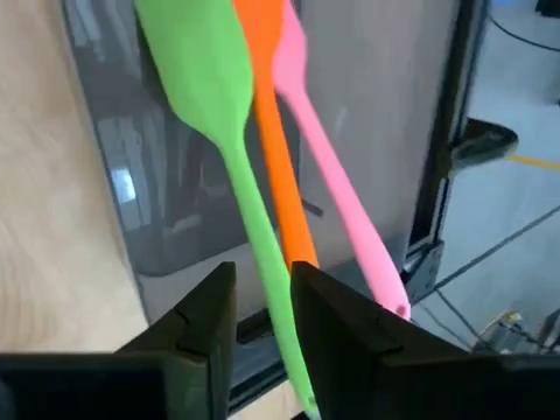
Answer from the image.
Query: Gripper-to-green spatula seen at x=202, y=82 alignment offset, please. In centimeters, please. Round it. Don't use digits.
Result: left: two centimetres, up: five centimetres
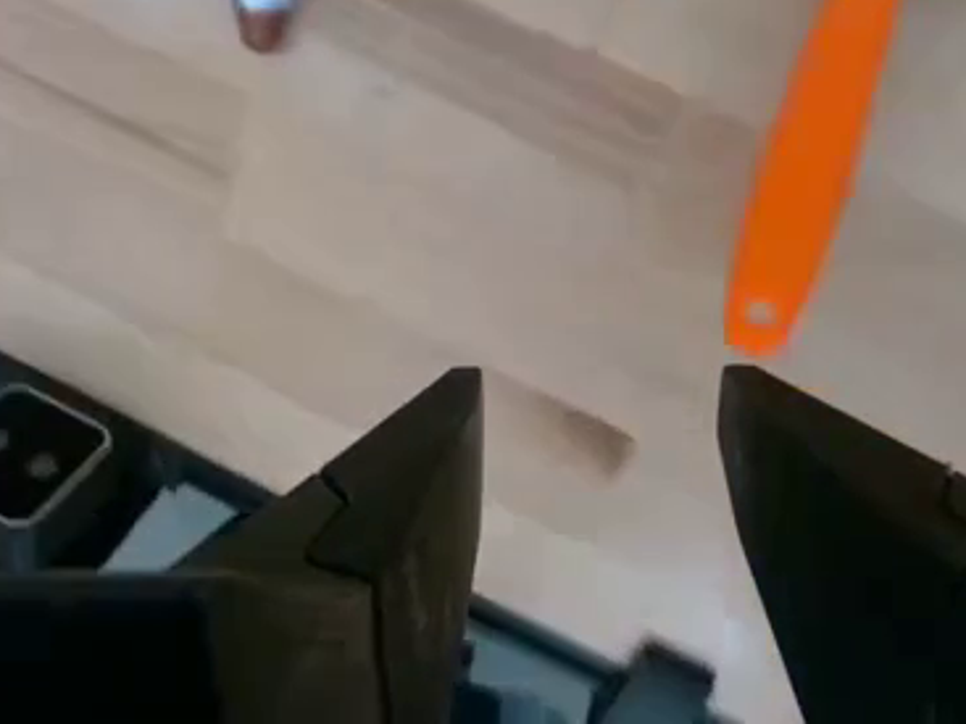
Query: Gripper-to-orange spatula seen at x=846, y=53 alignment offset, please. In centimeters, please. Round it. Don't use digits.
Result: right: five centimetres, up: four centimetres
